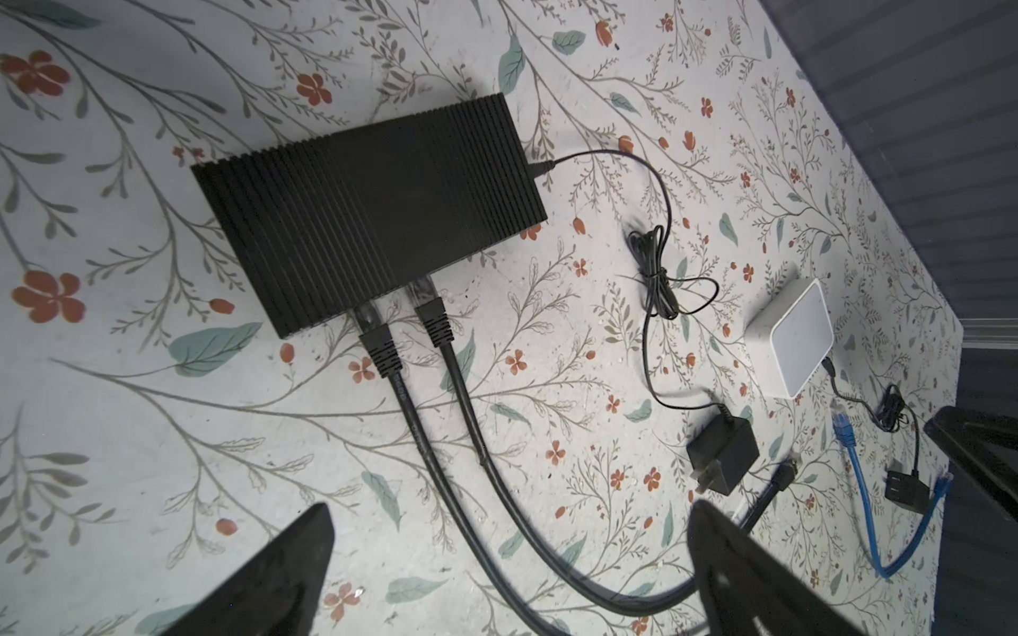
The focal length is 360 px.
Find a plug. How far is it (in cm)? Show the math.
Pixel: (722, 451)
Edge pixels: (698, 483), (747, 419)
Size in pixels = √((747 - 698)² + (483 - 419)²) = 81 px
True size ≈ 6.1 cm
Distance = focal length · true size / size in pixels = 360 · 6.1 / 81 = 27.1 cm
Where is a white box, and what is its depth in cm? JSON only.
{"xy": [790, 334], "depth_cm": 32.4}
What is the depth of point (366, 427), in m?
0.178
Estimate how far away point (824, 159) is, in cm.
40.6
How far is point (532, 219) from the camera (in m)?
0.194
